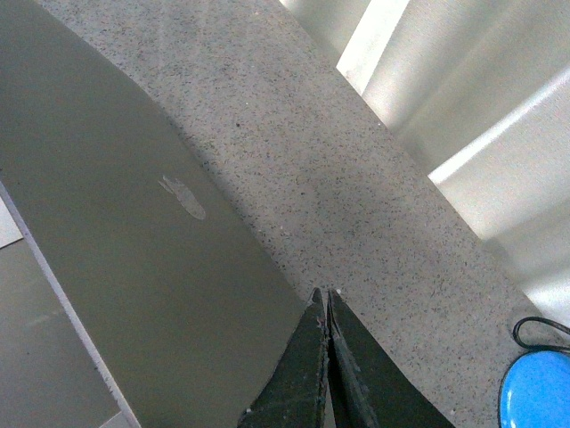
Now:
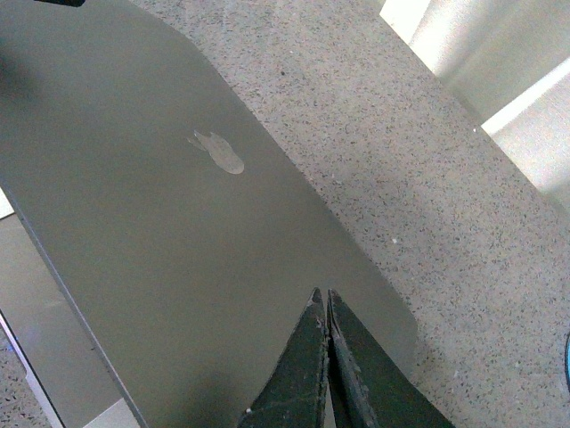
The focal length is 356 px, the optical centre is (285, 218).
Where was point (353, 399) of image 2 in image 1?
on the gripper
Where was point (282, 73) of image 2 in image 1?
[237, 125]
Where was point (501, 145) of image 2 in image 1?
[446, 195]
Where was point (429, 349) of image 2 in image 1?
hidden
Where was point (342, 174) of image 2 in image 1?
[290, 225]
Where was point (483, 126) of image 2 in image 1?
[429, 176]
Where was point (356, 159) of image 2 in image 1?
[305, 210]
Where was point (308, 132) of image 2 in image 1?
[259, 183]
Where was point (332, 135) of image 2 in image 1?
[283, 187]
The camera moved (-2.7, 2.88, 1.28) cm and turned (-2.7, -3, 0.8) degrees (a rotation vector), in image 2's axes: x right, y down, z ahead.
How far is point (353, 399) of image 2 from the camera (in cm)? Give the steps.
In image 1: it moves with the camera, so can't triangulate
Depth by eye ≈ 6.9 cm
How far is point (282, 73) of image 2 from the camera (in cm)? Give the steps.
In image 1: (237, 125)
Lens distortion: small
Corrected for the turn = (237, 125) rotated by (2.7, 3, -0.8) degrees = (254, 108)
Disparity in y = 108 − 73 = 35 px
Pixels from centre = 108 − 218 = -110 px
Depth = (focal length × move down − pixels from centre × move ahead) / disparity = (356 × 2.88 − (-110) × 1.28) / 35 = (1025.28 − (-140.8)) / 35 = 1166.08 / 35 = 33.3 cm
